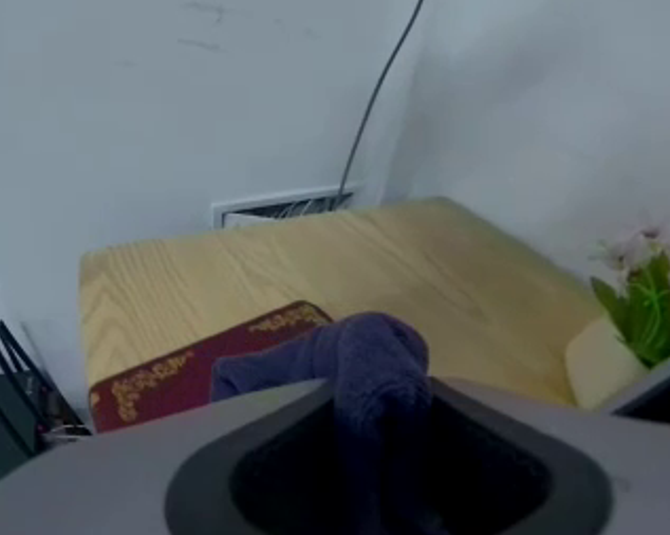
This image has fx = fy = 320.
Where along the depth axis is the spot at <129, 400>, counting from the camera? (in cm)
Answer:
15.9
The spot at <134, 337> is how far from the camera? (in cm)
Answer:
24.2
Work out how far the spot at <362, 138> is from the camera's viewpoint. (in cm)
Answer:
59.4
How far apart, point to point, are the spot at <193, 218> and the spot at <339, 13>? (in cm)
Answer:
39.8
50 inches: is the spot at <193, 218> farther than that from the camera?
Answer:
nope
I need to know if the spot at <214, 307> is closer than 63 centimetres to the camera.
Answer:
yep
